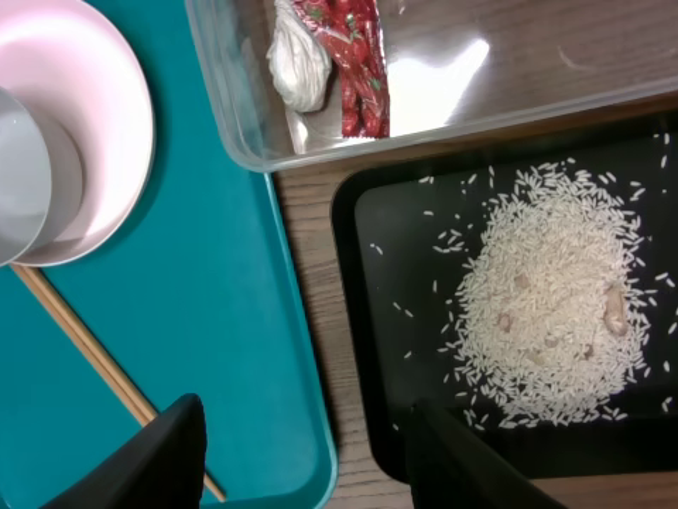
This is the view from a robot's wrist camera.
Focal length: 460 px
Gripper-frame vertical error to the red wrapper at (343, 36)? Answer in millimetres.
Move the gripper 75 millimetres up.
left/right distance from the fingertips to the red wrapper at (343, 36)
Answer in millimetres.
21 millimetres right, roughly.
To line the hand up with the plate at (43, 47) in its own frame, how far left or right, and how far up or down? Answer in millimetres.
Shift 186 millimetres left and 70 millimetres up.
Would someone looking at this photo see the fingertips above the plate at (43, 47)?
No.
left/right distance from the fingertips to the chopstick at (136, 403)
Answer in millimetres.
124 millimetres left, roughly.
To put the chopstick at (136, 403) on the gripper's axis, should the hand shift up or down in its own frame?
You'd move down.
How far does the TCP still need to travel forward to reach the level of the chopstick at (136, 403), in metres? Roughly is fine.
Roughly 0.19 metres.
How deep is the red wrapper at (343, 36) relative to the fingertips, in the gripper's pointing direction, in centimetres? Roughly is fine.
Around 21 centimetres forward.
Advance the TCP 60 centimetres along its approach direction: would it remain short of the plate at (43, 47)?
no
